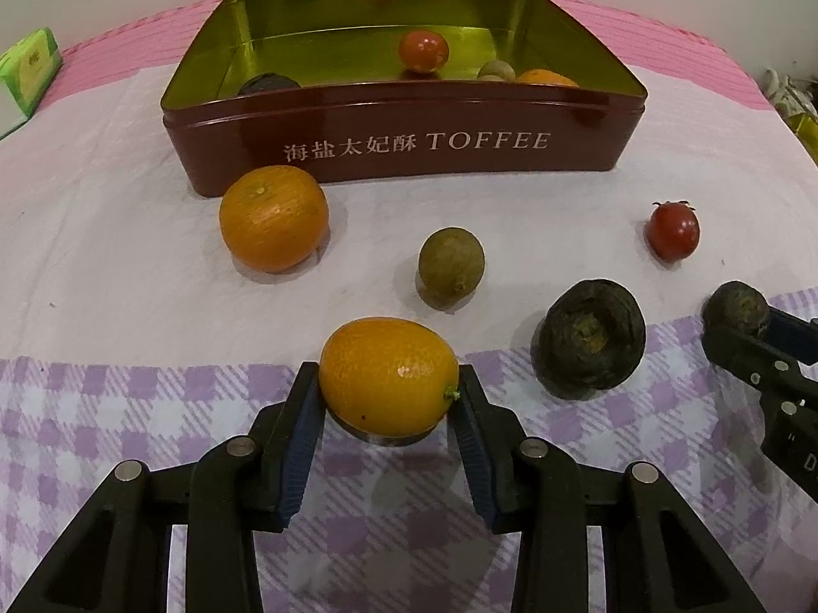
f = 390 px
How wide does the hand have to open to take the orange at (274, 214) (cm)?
Close to 3.9 centimeters.

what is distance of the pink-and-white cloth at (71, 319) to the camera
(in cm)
I'd estimate 12.9 centimeters.

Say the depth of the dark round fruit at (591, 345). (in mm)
Approximately 111 millimeters.

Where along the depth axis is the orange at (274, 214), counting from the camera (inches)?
It's about 4.9 inches away.

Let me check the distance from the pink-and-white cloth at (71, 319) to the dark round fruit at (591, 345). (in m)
Looks like 0.207 meters.

